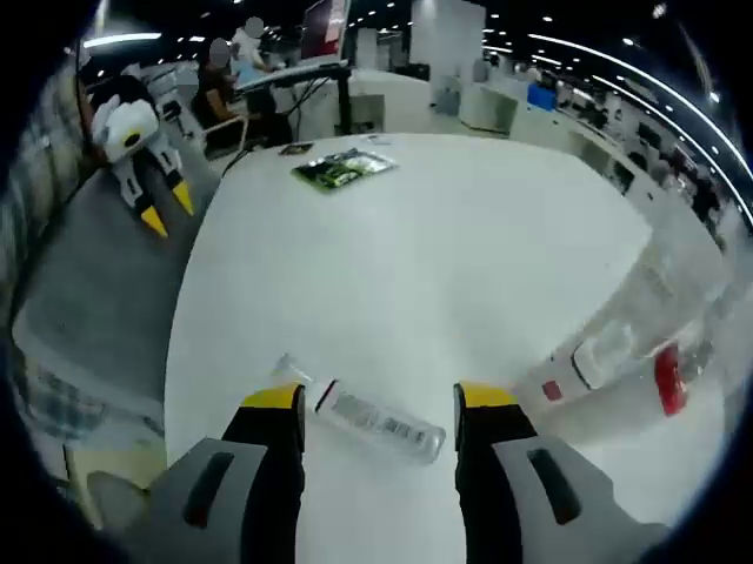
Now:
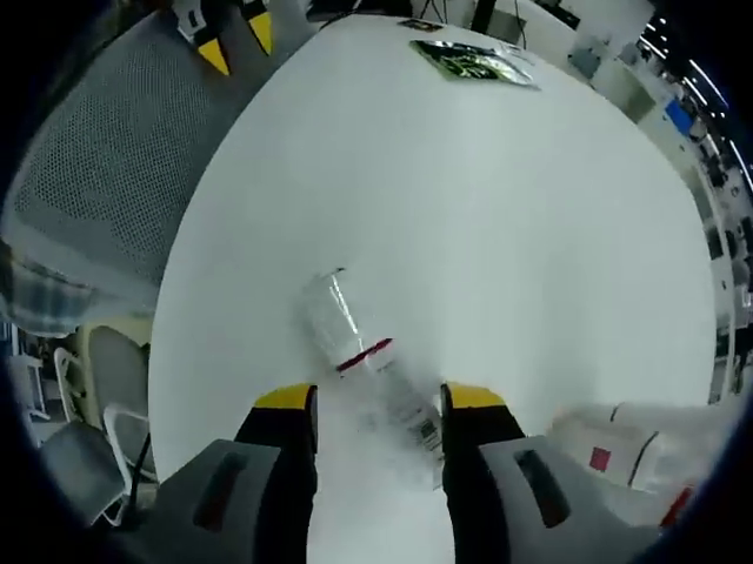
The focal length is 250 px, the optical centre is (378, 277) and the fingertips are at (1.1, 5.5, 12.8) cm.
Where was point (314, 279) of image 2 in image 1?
[276, 363]
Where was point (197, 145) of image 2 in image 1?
[161, 292]
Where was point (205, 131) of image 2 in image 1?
[164, 281]
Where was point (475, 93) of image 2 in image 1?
[351, 193]
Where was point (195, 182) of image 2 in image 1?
[170, 322]
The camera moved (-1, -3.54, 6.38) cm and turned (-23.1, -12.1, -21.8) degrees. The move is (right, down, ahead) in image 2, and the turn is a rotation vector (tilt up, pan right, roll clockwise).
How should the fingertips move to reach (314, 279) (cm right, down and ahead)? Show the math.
Same point in image 1: (276, 363)
Lens distortion: too large to triangulate
Estimated depth ~ 13.7 cm
Right of the camera = (x - centre x) * depth / focal length = (314 - 378) * 13.7 / 250 = -3.5 cm
Down from the camera = (y - centre y) * depth / focal length = (279 - 277) * 13.7 / 250 = 0.1 cm
From the fingertips = (right, down, depth) - fingertips = (-3.5, 0.1, 13.7) - (1.1, 5.5, 12.8) = (-4.6, -5.4, 0.9) cm
Would closing now pinch that exact spot? no
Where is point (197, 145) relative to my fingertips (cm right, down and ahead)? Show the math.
Same point in image 1: (161, 292)
Lens distortion: too large to triangulate
Estimated depth ~ 15.6 cm
Right of the camera ~ -16.4 cm
Down from the camera ~ -12.0 cm
From the fingertips = (right, down, depth) - fingertips = (-16.4, -12.0, 15.6) - (1.1, 5.5, 12.8) = (-17.5, -17.5, 2.8) cm
Would closing now pinch that exact spot? no
